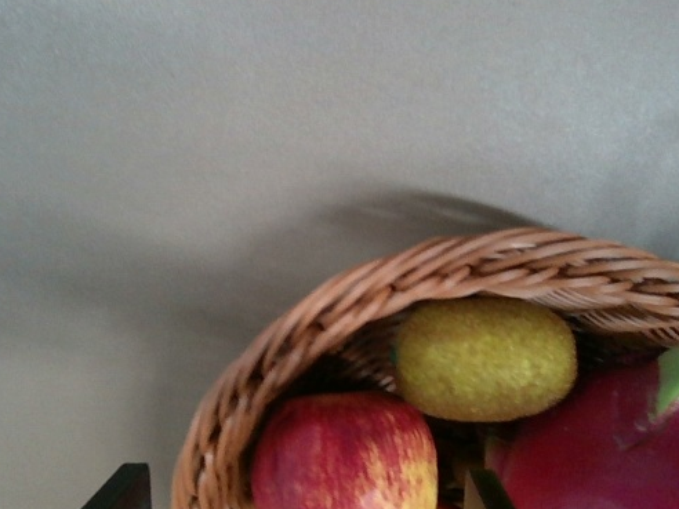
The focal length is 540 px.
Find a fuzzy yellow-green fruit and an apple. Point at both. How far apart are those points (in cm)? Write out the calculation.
Fuzzy yellow-green fruit: at (483, 359), depth ≈ 17.9 cm
Apple: at (342, 473), depth ≈ 17.9 cm
Offset across the image ≈ 6.1 cm
Depth offset = 17.9 − 17.9 = 0.0 cm
Total distance = √(offset across the image² + depth offset²) = √(6.1² + 0.0²) = 6.1 cm
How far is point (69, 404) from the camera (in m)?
0.253
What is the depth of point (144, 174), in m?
0.218
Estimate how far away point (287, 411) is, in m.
0.198
